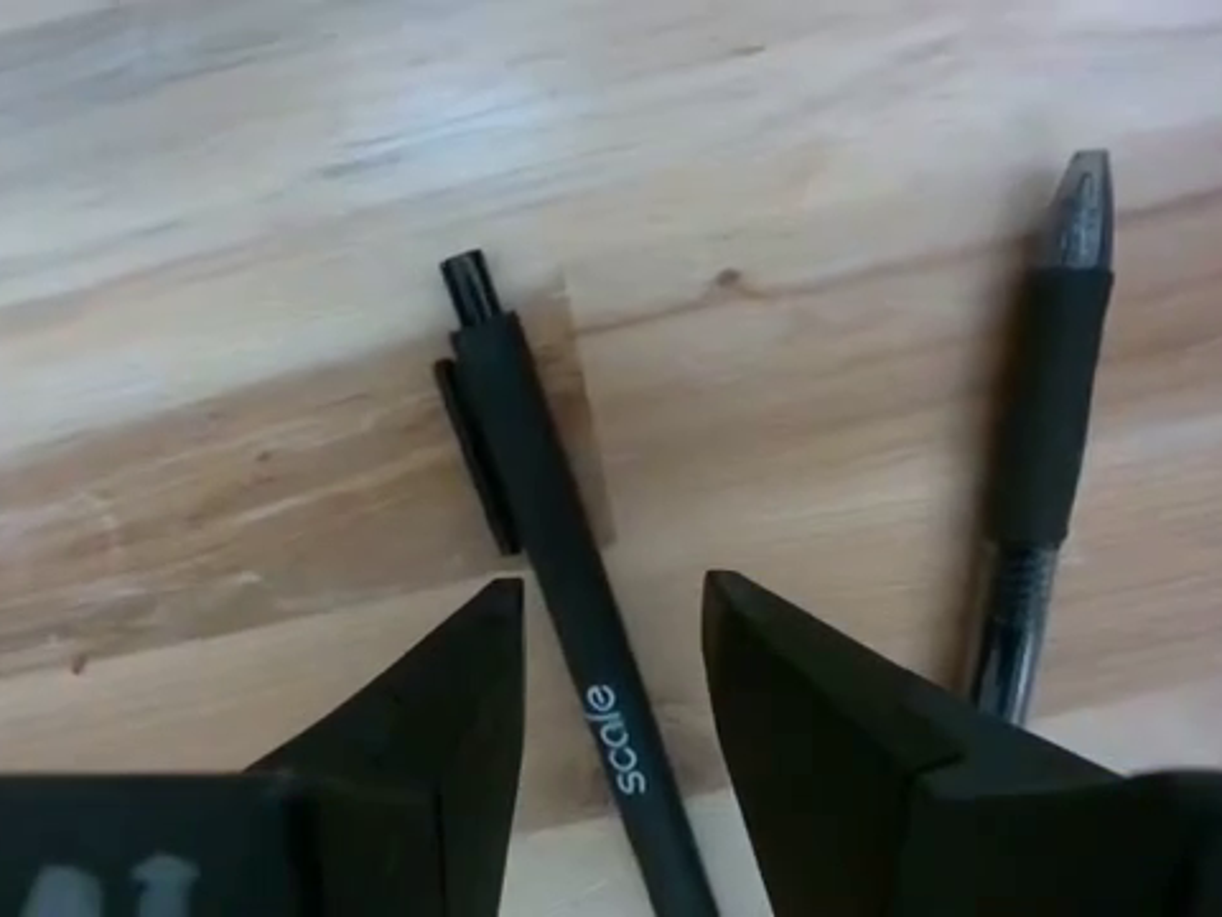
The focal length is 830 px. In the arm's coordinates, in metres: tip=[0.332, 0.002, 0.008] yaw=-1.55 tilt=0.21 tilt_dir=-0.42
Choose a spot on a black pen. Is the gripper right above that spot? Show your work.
Black pen: pixel (540, 485)
Where the gripper would land: (598, 585)
Gap right in the image ~ -0.009 m
Gap up in the image ~ 0.015 m
Image right, in the arm's axes = (cos(yaw), sin(yaw)) = (cos(-1.55), sin(-1.55)) = (0.021, -1.000)
Image up, in the arm's axes = (-sin(yaw), cos(yaw)) = (1.000, 0.021)
Move = gap right * image right + gap up * image up = -0.009 * (0.021, -1.000) + 0.015 * (1.000, 0.021) = (0.015, 0.009) m
Goal = tip + move = (0.332, 0.002) + (0.015, 0.009) = (0.347, 0.011) m
Length of the move = sqrt(0.015**2 + 0.009**2) = 0.017 m
Lined up (within 0.02 m)? 0.017 < 0.02, so yes
